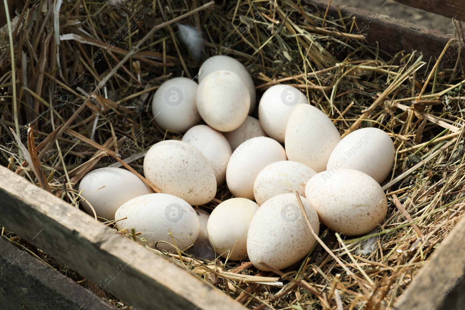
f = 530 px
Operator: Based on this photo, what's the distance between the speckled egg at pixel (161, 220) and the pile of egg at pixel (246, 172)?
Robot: 0.08 metres
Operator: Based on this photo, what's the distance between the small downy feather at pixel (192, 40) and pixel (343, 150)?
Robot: 0.19 metres
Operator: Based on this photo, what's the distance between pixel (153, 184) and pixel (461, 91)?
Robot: 0.26 metres
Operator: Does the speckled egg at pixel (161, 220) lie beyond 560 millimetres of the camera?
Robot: No
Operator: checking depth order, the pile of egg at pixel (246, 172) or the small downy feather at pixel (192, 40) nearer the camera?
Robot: The pile of egg
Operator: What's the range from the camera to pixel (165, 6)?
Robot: 0.52 metres
